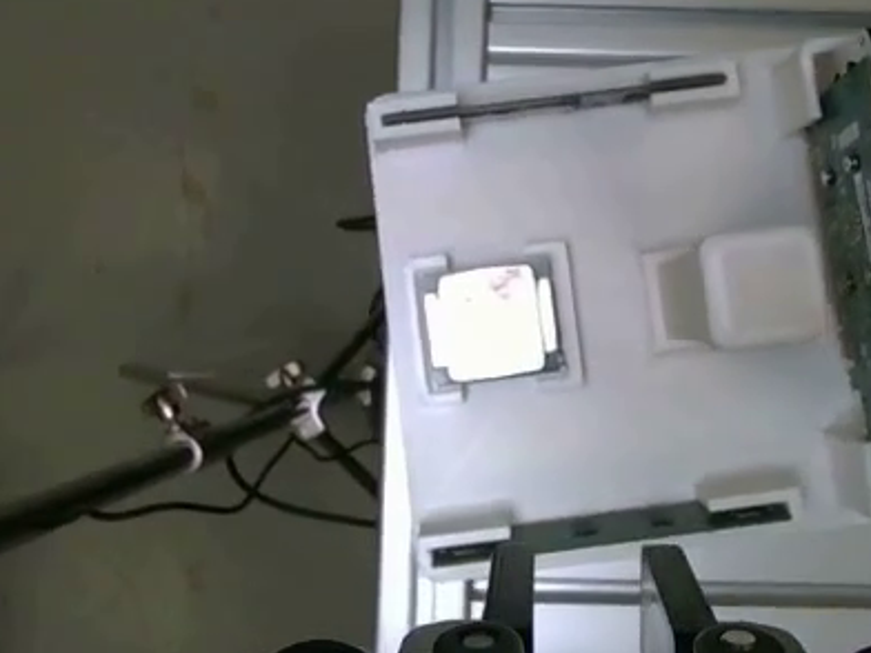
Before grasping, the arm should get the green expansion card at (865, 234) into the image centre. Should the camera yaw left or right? right
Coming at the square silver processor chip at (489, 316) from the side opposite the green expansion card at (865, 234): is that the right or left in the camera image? left
